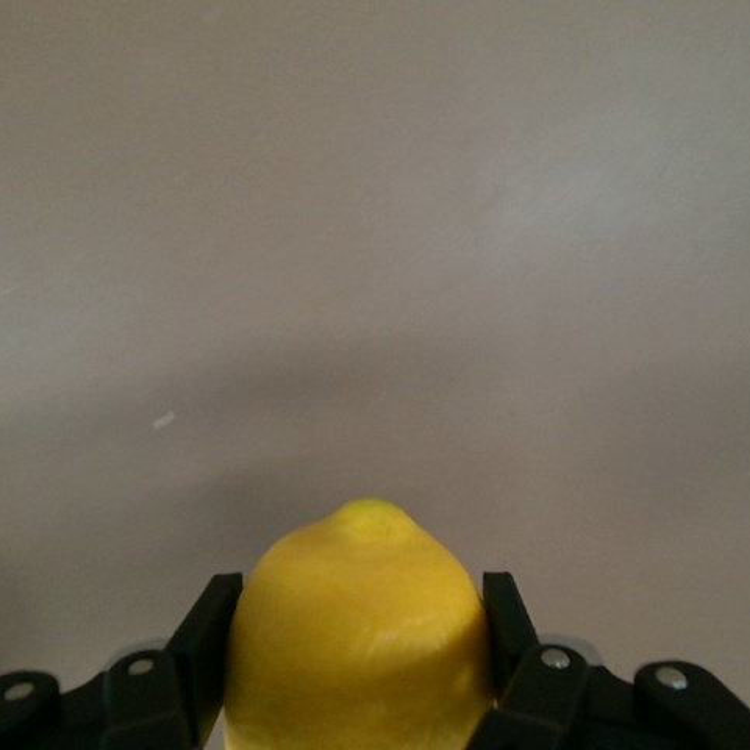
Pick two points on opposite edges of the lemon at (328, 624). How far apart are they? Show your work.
Actual span ~ 5.5 cm
Edge pixels: (232, 624), (485, 624)
Span in the image = 485 - 232 = 253 px
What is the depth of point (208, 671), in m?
0.126
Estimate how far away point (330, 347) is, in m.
0.321
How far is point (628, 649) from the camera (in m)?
0.341
